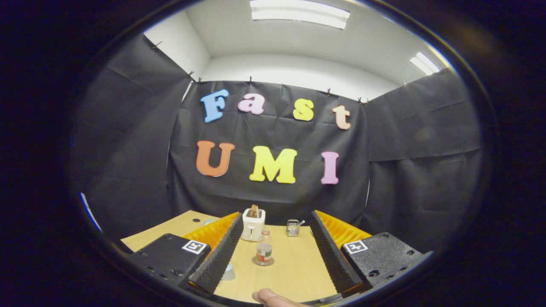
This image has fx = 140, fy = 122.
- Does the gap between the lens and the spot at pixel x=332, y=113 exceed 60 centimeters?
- Yes.
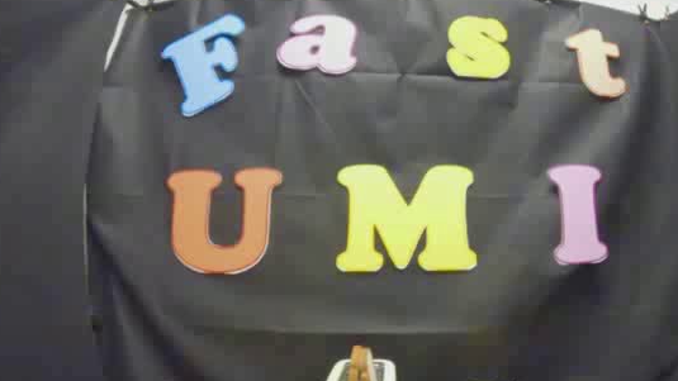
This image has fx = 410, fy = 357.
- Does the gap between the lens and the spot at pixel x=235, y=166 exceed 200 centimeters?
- No.
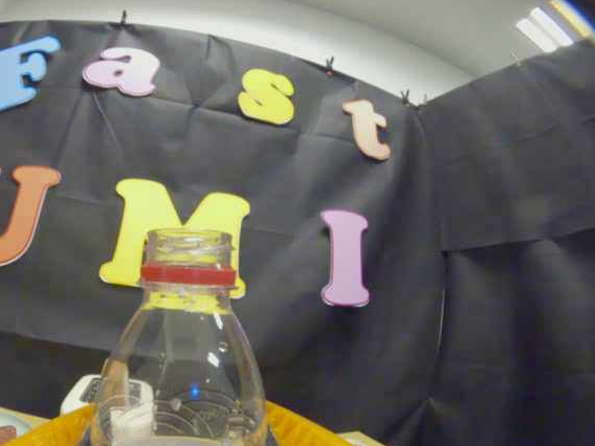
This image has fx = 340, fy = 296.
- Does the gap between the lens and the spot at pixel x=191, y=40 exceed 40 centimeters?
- Yes.
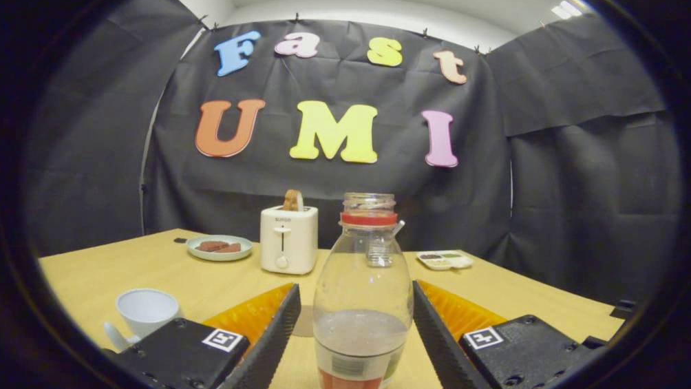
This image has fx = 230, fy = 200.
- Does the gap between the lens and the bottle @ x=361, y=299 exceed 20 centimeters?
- No.
